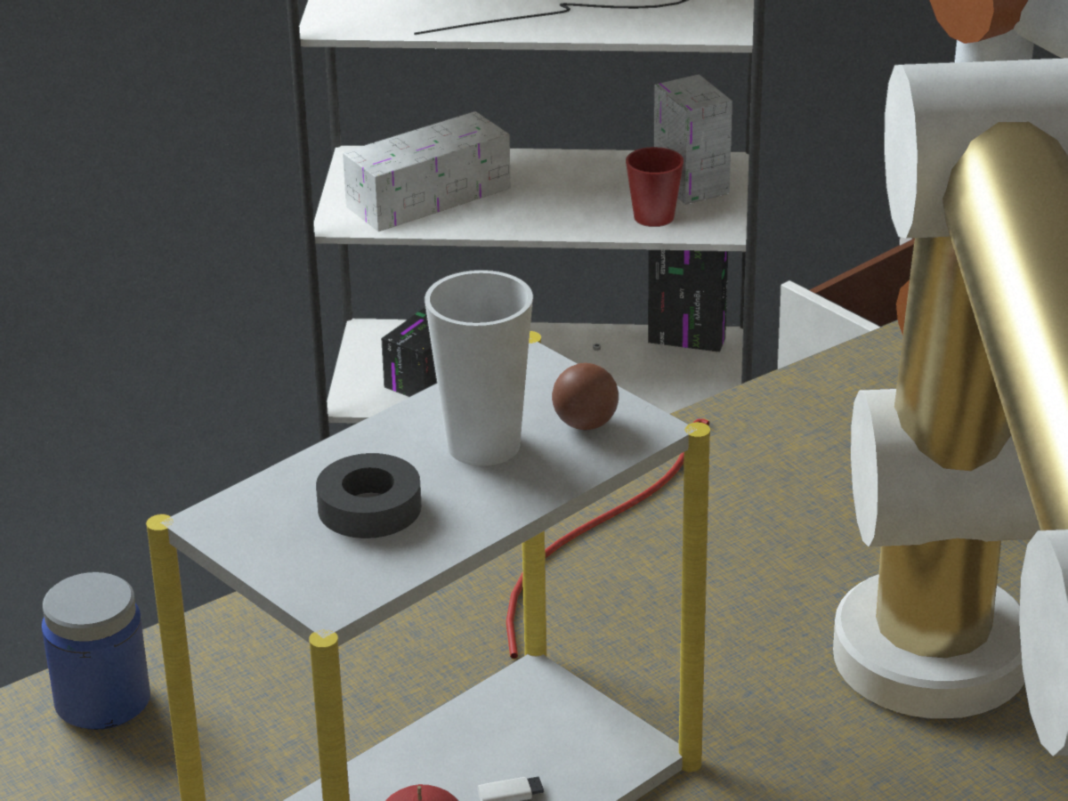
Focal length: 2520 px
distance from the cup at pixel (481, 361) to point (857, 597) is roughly 1.5ft
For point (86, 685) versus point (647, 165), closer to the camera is point (86, 685).
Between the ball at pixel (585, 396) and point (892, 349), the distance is 2.3ft.
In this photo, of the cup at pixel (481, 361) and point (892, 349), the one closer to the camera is the cup at pixel (481, 361).
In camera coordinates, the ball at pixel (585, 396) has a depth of 5.2ft.
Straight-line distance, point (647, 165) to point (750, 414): 2.9ft.
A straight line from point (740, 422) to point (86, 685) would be 2.1ft long.
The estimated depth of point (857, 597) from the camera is 6.1ft.
